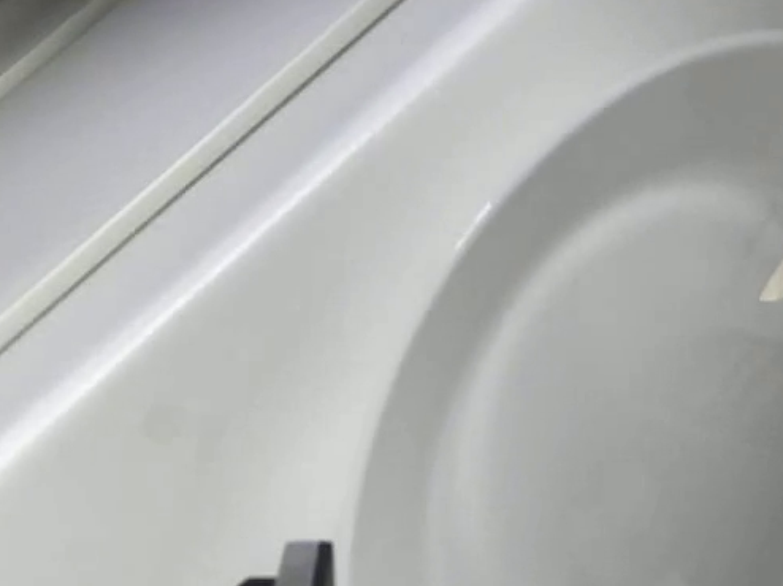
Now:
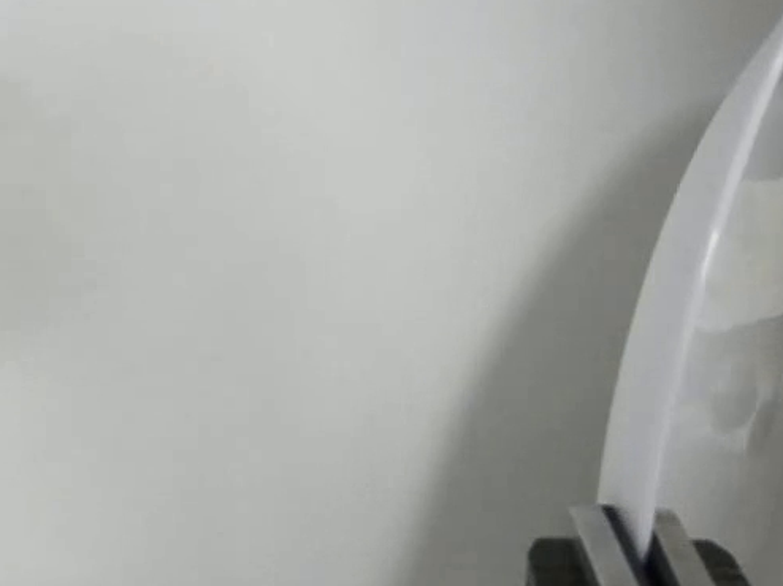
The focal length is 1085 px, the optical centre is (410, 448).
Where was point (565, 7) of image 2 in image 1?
[672, 235]
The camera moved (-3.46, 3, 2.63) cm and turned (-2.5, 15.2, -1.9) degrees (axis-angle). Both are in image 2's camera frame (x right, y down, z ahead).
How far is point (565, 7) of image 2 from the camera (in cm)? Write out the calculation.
Match in image 1: (672, 235)
Lens distortion: small
Corrected for the turn = (672, 235) rotated by (2.5, -15.2, 1.9) degrees = (388, 196)
Shift in y = 196 − 7 = 189 px
Pixels from centre = 196 − 448 = -252 px
Depth = (focal length × move down − pixels from centre × move ahead) / shift = (1085 × 3 − (-252) × 2.63) / 189 = (3255 − (-662.76)) / 189 = 3917.76 / 189 = 20.7 cm
